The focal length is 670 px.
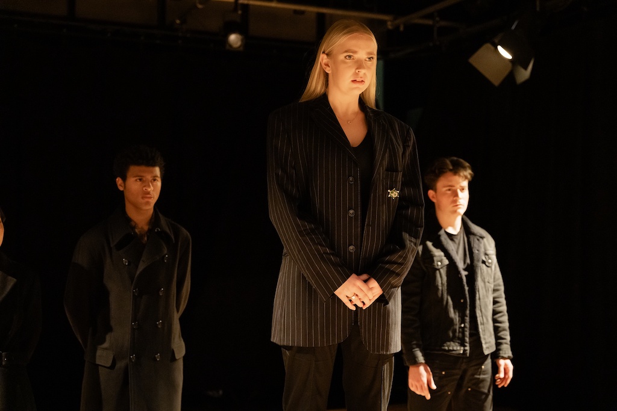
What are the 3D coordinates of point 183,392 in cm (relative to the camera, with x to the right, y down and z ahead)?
(-92, 138, 495)

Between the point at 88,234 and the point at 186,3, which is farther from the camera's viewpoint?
the point at 186,3

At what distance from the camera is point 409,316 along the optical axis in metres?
3.12

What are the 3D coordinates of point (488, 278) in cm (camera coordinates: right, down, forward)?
(89, 36, 331)

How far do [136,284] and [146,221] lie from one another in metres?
0.35

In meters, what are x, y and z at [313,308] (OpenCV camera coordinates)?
(0.01, 0.31, 2.02)

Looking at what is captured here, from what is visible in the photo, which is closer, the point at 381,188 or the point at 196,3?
the point at 381,188

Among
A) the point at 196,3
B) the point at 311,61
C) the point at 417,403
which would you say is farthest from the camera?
the point at 196,3

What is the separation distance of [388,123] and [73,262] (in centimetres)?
177

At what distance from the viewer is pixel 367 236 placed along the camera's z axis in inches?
81.6

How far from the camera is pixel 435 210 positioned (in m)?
3.41

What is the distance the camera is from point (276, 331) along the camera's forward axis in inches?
82.6

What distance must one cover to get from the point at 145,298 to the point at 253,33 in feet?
9.15

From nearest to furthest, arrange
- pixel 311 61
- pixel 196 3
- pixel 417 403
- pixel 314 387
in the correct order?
pixel 314 387 < pixel 311 61 < pixel 417 403 < pixel 196 3

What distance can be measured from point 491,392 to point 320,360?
151 cm

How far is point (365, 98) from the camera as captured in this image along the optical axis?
91.3 inches

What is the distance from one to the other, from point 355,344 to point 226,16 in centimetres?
353

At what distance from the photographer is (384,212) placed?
6.89ft

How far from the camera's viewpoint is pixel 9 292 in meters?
2.87

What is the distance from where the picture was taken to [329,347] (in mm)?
2049

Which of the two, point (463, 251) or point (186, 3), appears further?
point (186, 3)

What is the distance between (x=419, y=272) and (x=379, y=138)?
1217 millimetres

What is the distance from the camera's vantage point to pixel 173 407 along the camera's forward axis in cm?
329
